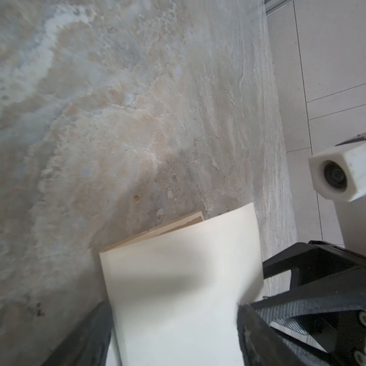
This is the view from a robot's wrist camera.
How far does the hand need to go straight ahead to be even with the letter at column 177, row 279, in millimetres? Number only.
18
